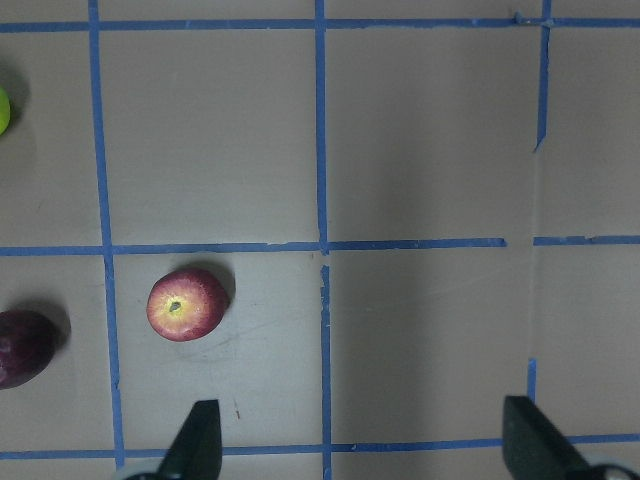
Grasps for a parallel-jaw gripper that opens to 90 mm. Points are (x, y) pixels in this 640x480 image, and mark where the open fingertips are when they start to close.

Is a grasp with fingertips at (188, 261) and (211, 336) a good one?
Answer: Yes

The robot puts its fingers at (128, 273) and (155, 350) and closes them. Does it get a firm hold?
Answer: No

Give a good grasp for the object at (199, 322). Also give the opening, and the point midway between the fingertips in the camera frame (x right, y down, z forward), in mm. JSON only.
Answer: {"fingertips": [[159, 270], [218, 333]], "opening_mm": 90, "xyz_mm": [-139, 63, 485]}

